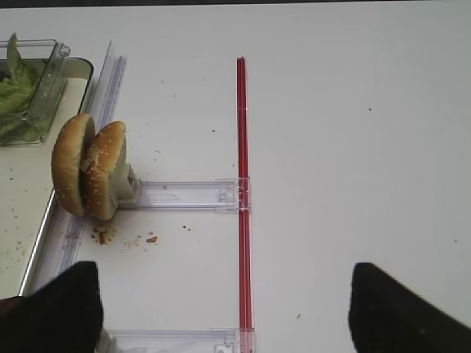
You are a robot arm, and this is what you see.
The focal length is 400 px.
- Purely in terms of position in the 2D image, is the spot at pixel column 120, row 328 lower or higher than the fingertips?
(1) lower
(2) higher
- 1
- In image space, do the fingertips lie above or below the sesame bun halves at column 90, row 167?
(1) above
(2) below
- 2
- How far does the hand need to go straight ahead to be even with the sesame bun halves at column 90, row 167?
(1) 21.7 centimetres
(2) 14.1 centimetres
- 1
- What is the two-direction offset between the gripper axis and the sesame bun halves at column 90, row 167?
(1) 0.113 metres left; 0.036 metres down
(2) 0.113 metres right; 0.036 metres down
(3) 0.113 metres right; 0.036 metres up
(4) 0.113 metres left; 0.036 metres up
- 1
